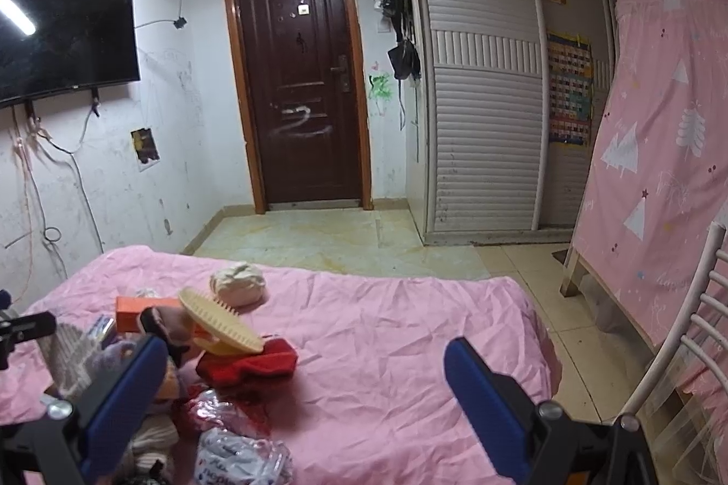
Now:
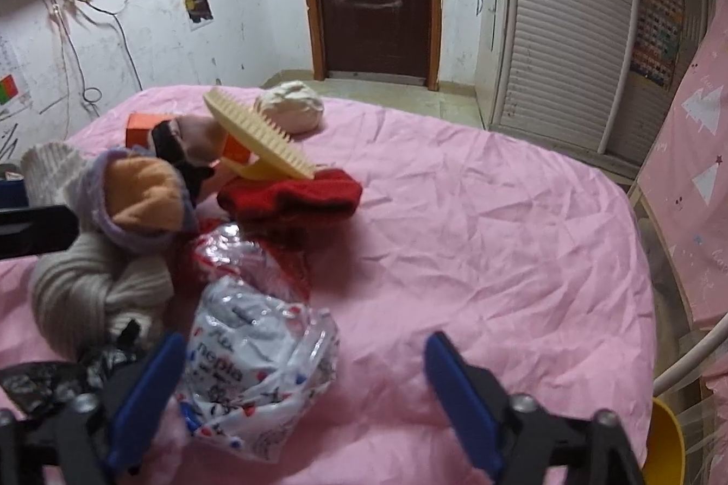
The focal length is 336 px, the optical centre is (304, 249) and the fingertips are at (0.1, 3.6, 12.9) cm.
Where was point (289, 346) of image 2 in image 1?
[261, 465]
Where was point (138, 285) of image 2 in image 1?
[155, 435]
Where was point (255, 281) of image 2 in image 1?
[233, 427]
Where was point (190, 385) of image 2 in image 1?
out of view
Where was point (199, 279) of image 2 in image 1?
[195, 429]
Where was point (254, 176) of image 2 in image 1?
[219, 352]
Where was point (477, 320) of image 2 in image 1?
[387, 433]
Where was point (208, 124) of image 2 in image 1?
[181, 313]
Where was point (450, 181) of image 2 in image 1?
[365, 333]
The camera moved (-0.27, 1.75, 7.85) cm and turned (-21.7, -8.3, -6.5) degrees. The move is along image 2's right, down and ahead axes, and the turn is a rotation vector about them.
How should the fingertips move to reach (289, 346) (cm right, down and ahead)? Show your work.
Same point in image 1: (261, 465)
Lens distortion: too large to triangulate
Depth ~ 10.4 cm
Right of the camera = (x - centre x) * depth / focal length = (289 - 304) * 10.4 / 336 = -0.5 cm
Down from the camera = (y - centre y) * depth / focal length = (346 - 249) * 10.4 / 336 = 3.0 cm
Offset = (right, down, depth) - fingertips = (-0.5, 3.0, 10.4) - (0.1, 3.6, 12.9) = (-0.6, -0.6, -2.5) cm
Between the fingers? maybe
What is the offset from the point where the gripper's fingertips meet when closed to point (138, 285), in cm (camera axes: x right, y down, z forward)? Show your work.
Same point in image 1: (155, 435)
Lens distortion: too large to triangulate
Depth ~ 12.4 cm
Right of the camera ~ -6.8 cm
Down from the camera ~ 1.5 cm
Offset = (right, down, depth) - fingertips = (-6.8, 1.5, 12.4) - (0.1, 3.6, 12.9) = (-6.9, -2.1, -0.5) cm
Between the fingers? no
